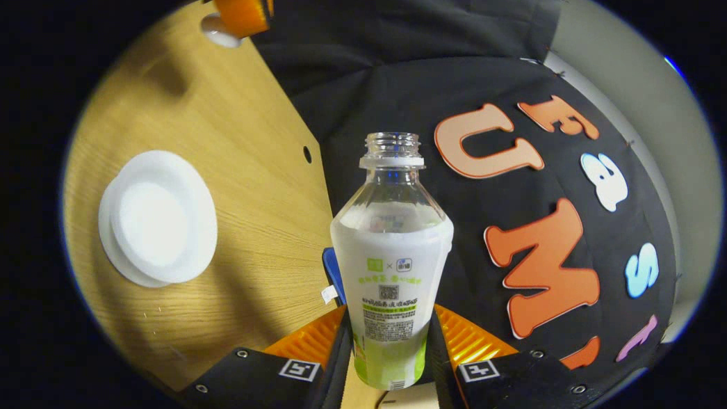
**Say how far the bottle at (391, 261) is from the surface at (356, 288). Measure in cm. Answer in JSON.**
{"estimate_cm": 2.6}

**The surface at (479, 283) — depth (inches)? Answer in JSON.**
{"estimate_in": 15.8}

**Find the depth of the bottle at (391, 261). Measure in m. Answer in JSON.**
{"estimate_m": 0.082}

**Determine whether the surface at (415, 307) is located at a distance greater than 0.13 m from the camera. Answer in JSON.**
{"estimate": false}

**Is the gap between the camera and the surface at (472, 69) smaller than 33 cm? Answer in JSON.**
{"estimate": false}

